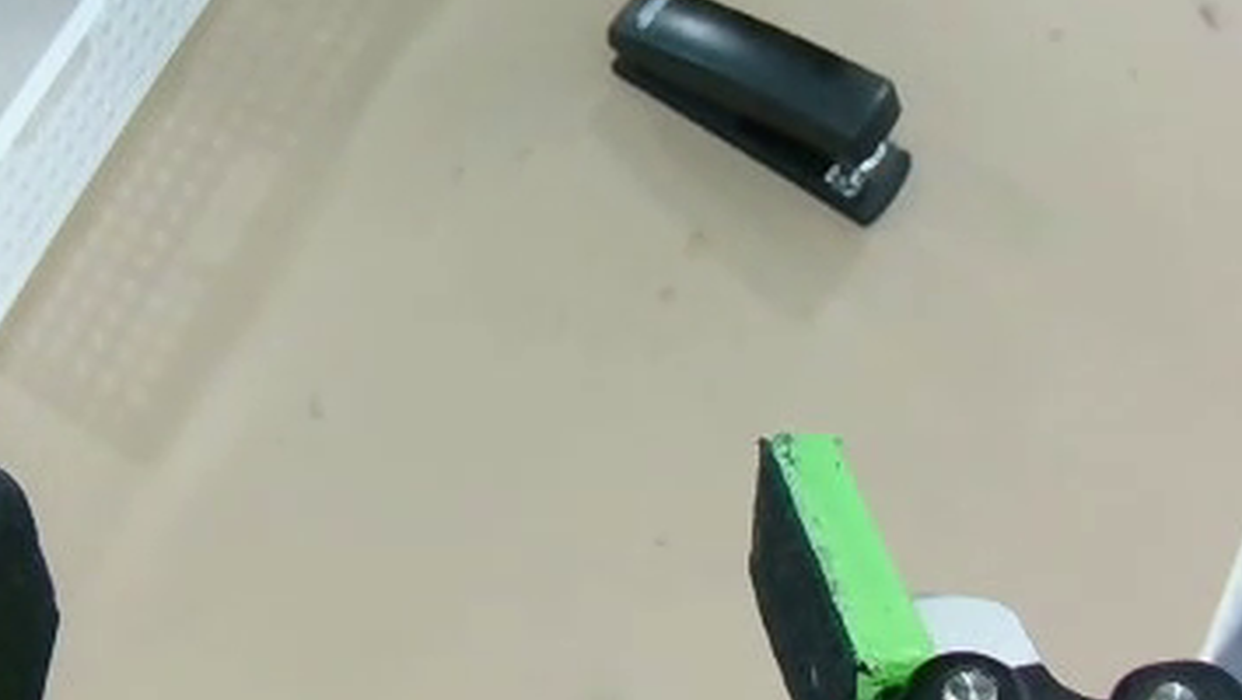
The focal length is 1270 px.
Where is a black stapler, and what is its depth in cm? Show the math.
Position in the image: (781, 99)
Opposite edges: (630, 1), (907, 172)
Apparent size = sqrt((907 - 630)**2 + (172 - 1)**2) = 326 px
Physical size ~ 11.8 cm
Depth = focal length * physical size / apparent size = 1270 * 11.8 / 326 = 46.0 cm
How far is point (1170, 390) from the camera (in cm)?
39.8
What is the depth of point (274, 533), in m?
0.443
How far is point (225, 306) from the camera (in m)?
0.487
